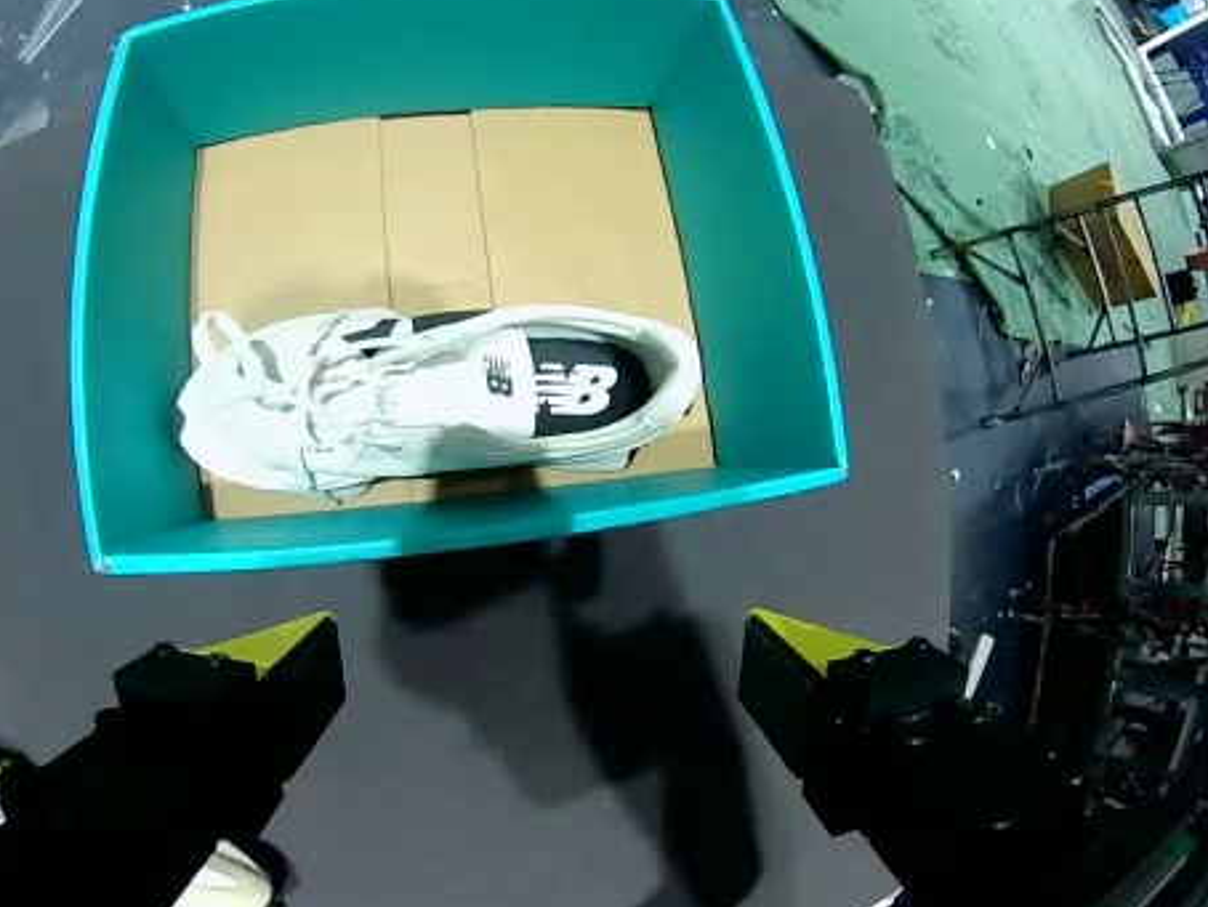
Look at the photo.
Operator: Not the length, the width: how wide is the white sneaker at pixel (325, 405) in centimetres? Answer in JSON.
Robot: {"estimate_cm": 7.5}
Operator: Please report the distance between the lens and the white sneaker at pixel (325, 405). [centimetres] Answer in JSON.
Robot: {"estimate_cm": 26.1}
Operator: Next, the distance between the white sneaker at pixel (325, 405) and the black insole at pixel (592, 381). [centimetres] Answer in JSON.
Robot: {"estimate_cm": 14.9}
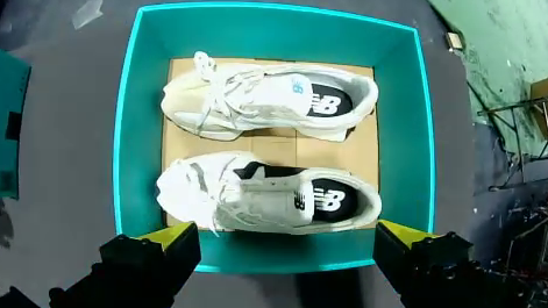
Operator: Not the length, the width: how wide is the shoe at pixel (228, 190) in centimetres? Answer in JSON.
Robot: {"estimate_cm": 8.0}
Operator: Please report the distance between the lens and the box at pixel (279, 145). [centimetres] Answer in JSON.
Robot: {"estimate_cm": 37.5}
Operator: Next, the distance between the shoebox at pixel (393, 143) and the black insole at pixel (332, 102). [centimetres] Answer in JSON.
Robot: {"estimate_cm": 11.5}
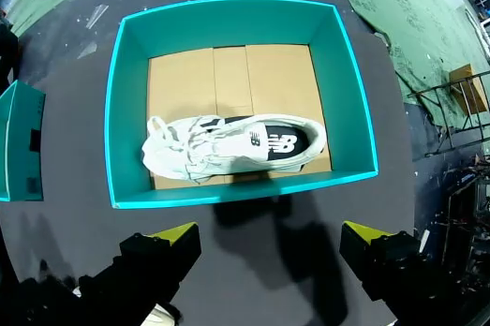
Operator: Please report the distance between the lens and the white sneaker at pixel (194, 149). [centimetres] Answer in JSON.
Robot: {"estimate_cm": 26.2}
